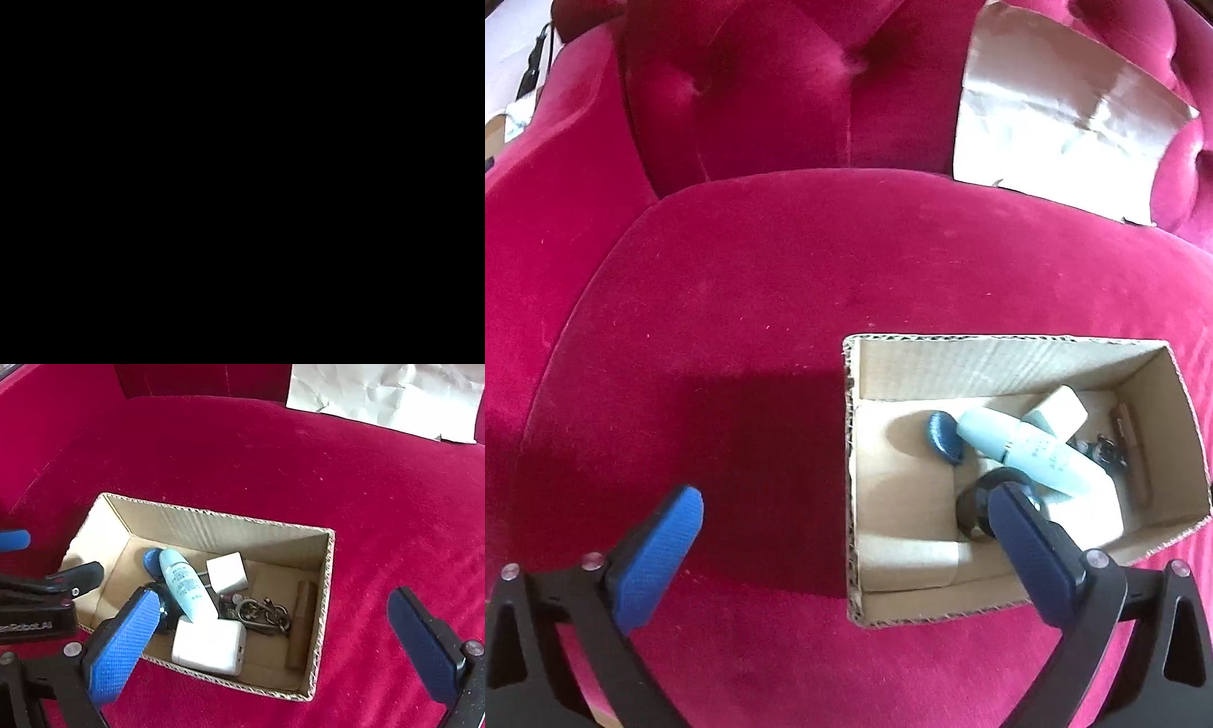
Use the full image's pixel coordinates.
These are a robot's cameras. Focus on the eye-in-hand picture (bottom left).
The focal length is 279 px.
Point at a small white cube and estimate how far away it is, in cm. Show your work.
Pixel: (227, 573)
Edge pixels: (222, 556), (232, 593)
Size in the image = √((232 − 222)² + (593 − 556)²) = 38 px
True size ≈ 3.2 cm
Depth = focal length × true size / size in the image = 279 × 3.2 / 38 = 23.5 cm
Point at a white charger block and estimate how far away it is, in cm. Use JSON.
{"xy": [208, 645], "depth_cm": 18.4}
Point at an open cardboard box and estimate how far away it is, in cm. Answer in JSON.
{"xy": [231, 523], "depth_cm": 21.2}
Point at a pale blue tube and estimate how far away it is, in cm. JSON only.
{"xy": [185, 586], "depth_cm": 19.8}
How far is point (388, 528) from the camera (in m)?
0.275
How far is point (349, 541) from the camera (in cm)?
26.9
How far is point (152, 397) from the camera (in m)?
0.479
